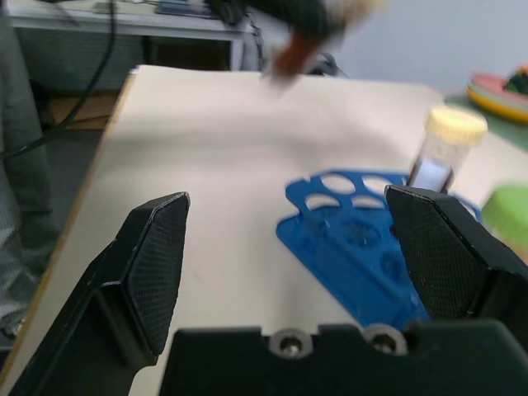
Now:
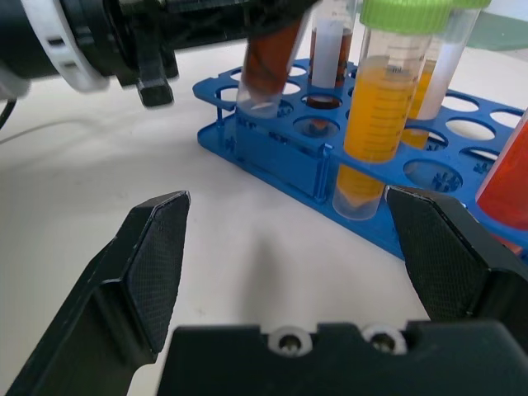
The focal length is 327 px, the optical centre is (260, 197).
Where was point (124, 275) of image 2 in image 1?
on the gripper
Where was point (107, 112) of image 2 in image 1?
[201, 178]
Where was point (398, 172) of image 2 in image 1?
hidden
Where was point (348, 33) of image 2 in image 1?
[454, 172]
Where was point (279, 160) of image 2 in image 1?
[361, 291]
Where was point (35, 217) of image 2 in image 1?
hidden
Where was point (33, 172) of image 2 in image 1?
hidden
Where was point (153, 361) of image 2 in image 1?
on the gripper
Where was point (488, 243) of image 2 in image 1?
on the gripper
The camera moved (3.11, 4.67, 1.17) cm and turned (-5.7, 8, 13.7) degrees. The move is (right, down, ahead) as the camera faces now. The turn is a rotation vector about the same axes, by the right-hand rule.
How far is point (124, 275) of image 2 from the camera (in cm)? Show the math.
Match in image 1: it moves with the camera, so can't triangulate
Depth: about 6.2 cm
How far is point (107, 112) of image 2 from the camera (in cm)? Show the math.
Match in image 1: (201, 178)
Lens distortion: small
Corrected for the turn = (201, 178) rotated by (5.7, -8, -13.7) degrees = (145, 165)
Disparity in y = 165 - 112 = 53 px
Pixels from centre = 165 - 197 = -32 px
Depth = (focal length * move down - pixels from centre * move ahead) / disparity = (327 * 4.67 - (-32) * 1.17) / 53 = (1527.09 - (-37.44)) / 53 = 1564.53 / 53 = 29.5 cm
